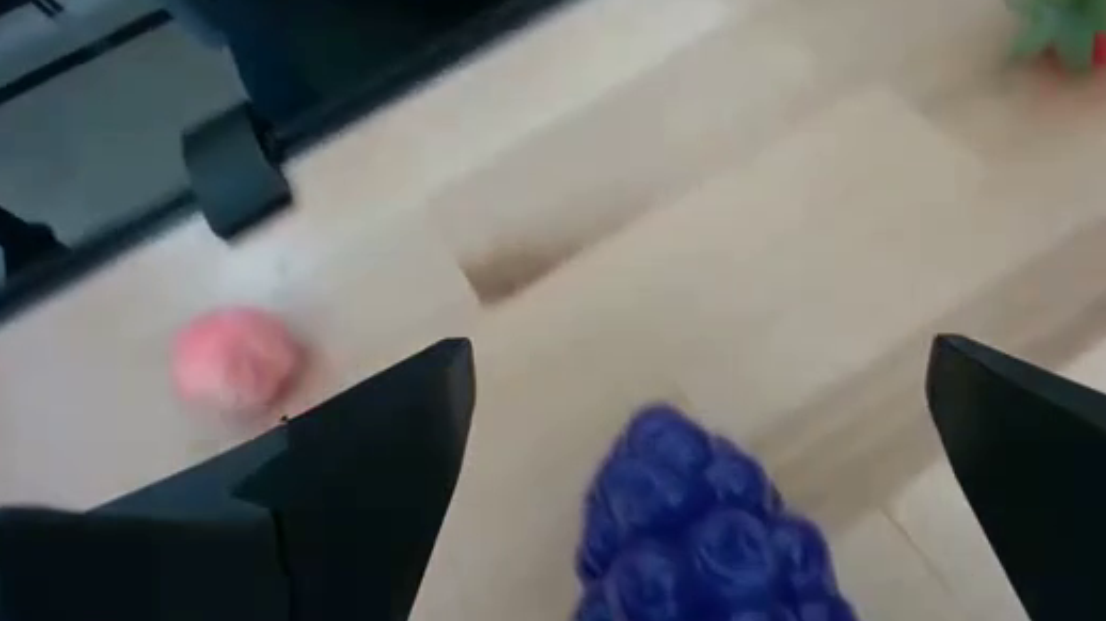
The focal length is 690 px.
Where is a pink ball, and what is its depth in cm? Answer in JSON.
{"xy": [238, 353], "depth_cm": 16.8}
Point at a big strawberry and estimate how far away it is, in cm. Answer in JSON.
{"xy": [1092, 7], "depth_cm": 17.1}
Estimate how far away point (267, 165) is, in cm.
21.9
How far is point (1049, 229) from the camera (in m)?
0.168
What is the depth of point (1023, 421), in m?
0.083
